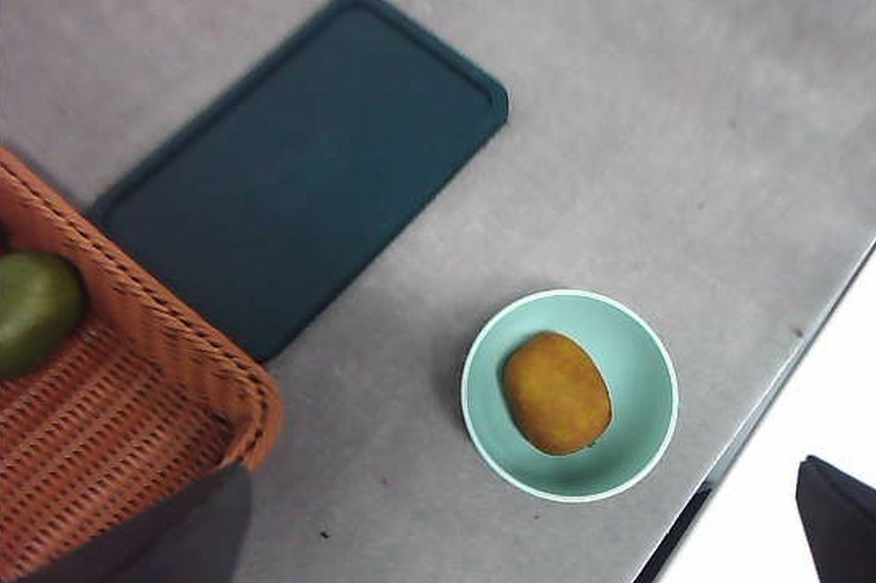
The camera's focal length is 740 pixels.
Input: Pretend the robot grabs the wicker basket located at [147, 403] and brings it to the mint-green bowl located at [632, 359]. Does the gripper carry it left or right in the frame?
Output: Right.
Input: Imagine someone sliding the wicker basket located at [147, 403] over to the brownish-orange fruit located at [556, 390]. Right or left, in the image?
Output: Right.
